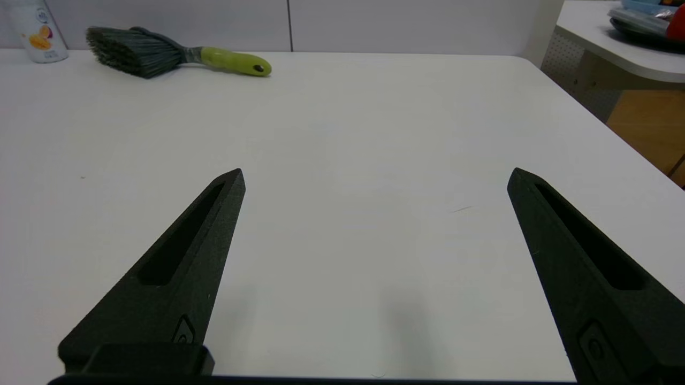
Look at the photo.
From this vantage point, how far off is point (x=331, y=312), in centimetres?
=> ~21.4cm
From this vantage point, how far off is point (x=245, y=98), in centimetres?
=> ~45.8cm
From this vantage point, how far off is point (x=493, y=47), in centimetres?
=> ~59.5cm
